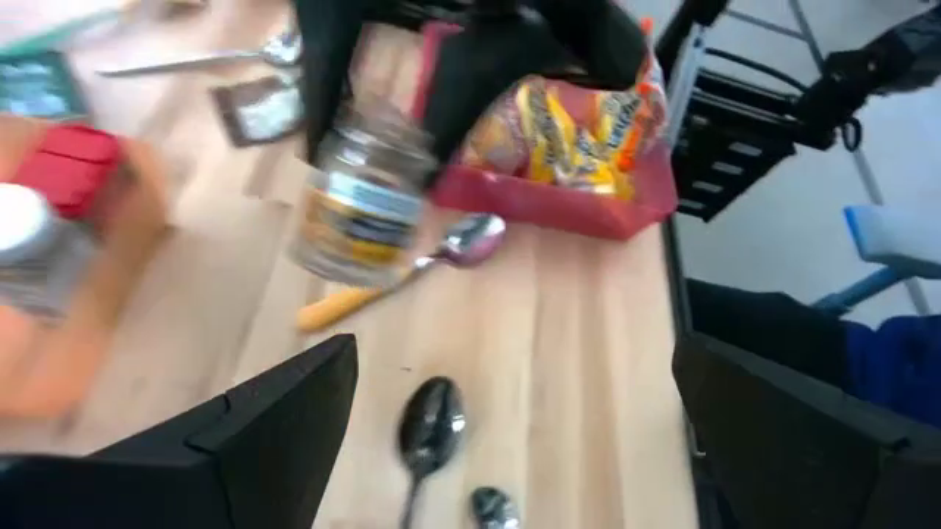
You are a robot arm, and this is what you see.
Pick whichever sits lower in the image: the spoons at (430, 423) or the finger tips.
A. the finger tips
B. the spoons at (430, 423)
B
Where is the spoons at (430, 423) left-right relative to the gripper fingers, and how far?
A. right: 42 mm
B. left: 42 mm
B
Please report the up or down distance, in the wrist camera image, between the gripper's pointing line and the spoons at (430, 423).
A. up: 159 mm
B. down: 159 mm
B
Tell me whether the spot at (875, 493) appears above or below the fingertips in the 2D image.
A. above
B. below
B
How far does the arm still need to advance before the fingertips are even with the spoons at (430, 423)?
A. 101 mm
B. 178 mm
B
